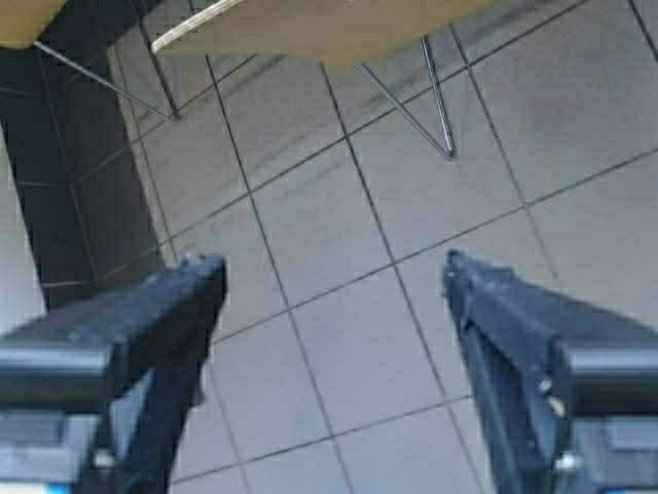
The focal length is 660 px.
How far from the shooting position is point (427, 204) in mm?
1212

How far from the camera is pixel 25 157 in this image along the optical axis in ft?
5.46

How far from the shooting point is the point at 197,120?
1.49m

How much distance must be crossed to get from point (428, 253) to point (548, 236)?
0.22 meters

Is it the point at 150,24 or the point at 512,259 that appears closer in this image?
the point at 512,259

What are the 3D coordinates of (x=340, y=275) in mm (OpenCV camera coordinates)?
(-35, 88, 1318)

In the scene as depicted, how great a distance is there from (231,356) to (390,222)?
20.10 inches

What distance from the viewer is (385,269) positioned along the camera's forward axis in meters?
1.27

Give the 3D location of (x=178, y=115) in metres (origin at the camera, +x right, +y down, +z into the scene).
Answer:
(-0.416, -0.268, 1.523)

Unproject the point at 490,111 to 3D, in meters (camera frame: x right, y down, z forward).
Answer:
(0.230, -0.208, 1.141)

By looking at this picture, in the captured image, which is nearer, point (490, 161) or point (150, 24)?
point (490, 161)

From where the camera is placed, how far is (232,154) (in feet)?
4.73

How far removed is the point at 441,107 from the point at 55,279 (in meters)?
1.07

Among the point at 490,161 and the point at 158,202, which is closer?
the point at 490,161

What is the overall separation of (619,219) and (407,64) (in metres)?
0.47

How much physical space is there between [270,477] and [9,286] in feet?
2.46

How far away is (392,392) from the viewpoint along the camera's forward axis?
128.6cm

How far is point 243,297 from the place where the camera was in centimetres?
145.2

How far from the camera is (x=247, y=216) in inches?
56.35

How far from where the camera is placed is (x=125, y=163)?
5.321ft

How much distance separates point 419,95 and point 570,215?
1.139ft
